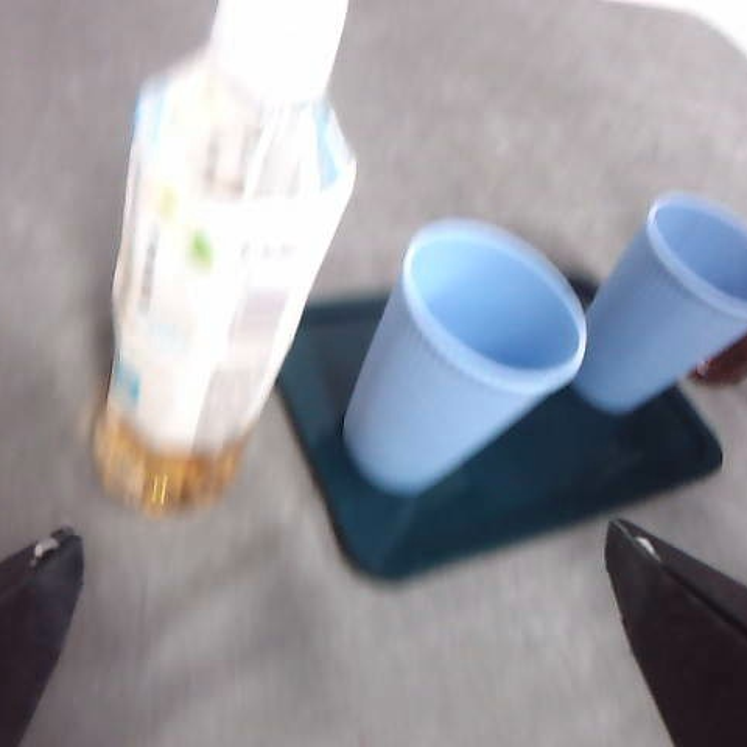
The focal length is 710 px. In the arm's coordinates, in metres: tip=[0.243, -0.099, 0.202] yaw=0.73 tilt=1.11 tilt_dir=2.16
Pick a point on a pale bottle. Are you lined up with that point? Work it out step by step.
Pale bottle: at (227, 265)
Where the gripper would land, going straight down: below the picture
Offset right in the picture: about -0.028 m
Offset up in the picture: about 0.096 m
Picture right, in the arm's axes = (cos(yaw), sin(yaw)) = (cos(0.73), sin(0.73)) = (0.745, 0.667)
Picture up, in the arm's axes = (-sin(yaw), cos(yaw)) = (-0.667, 0.745)
Move = offset right * picture right + offset up * picture up = -0.028 * (0.745, 0.667) + 0.096 * (-0.667, 0.745) = (-0.085, 0.053) m
Target = tip + move = (0.243, -0.099) + (-0.085, 0.053) = (0.158, -0.046) m
Distance to move = sqrt((-0.085)^2 + 0.053^2) = 0.100 m
Lined up (within 0.02 m)? 0.100 >= 0.02, so no
